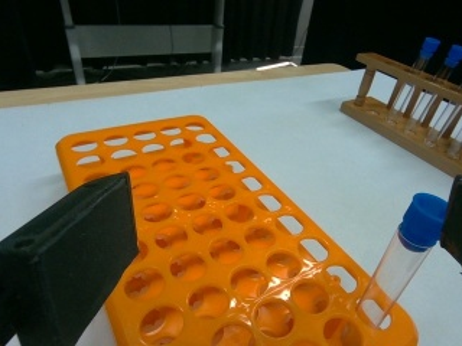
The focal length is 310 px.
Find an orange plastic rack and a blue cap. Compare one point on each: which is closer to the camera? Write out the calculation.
Orange plastic rack: at (240, 277), depth ~ 16.3 cm
Blue cap: at (420, 227), depth ~ 11.5 cm
Comparison: 11.5 < 16.3
Closer to the camera: blue cap
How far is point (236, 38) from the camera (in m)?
2.38
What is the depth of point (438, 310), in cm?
21.7
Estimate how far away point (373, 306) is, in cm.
14.5
